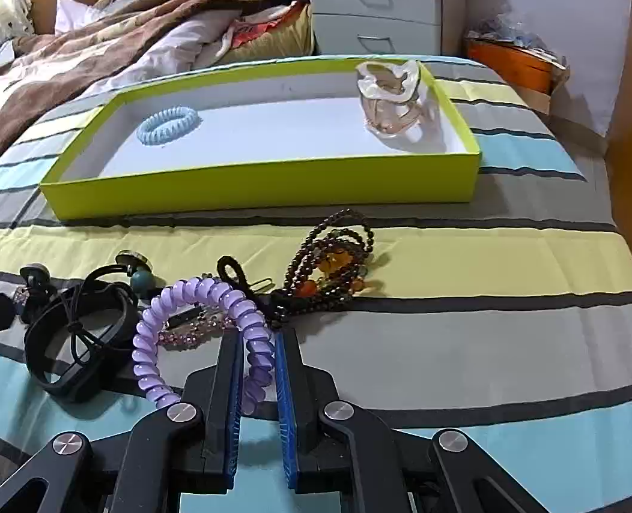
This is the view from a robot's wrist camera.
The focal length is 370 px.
<question>More than 10 inches between the camera and the surface at (233, 243)? Return a boolean.</question>
<answer>false</answer>
<question>How far away does the surface at (524, 58) sit from the point where this was shot?</question>
<answer>35.1 inches</answer>
<question>Please compute the straight-line distance between the surface at (298, 264) and the surface at (233, 243).</question>
<answer>2.1 inches</answer>
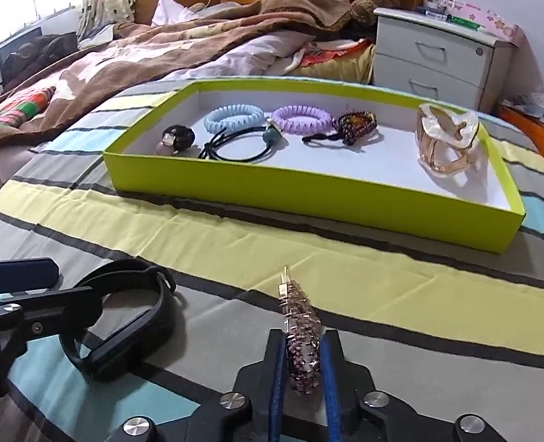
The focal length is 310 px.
<question>More than 2 inches between the camera and the surface at (511, 353)? Return a boolean.</question>
<answer>true</answer>
<question>How far away does the surface at (165, 374) sit from the point where this was shot?</question>
<answer>4.6 inches</answer>
<question>Please compute the straight-line distance between the surface at (278, 113) and the surface at (101, 438).</question>
<answer>10.7 inches</answer>
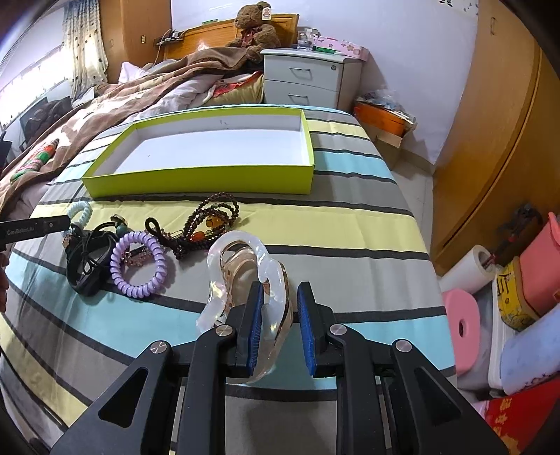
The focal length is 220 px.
<question>More than 3 inches between the camera and the surface at (352, 197)? Return a boolean.</question>
<answer>true</answer>
<question>How far away does the surface at (383, 325) sit from the point where this was shot?</question>
<answer>5.0 inches</answer>
<question>Please compute the straight-line distance between the surface at (268, 86) and the surface at (126, 291).</question>
<answer>43.0 inches</answer>
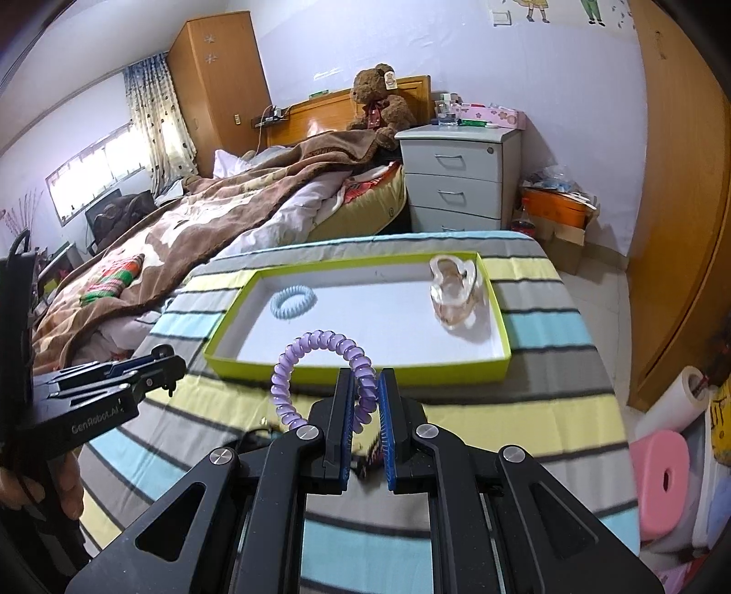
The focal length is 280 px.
<question>More than 11 inches between the camera and the surface at (547, 439)? Return a boolean.</question>
<answer>false</answer>
<question>How far away does the surface at (132, 312) sit from the point where this was shot?</question>
<answer>19.6 inches</answer>
<question>Please compute the straight-line distance between the surface at (335, 125) and the surface at (251, 269).</question>
<answer>60.6 inches</answer>
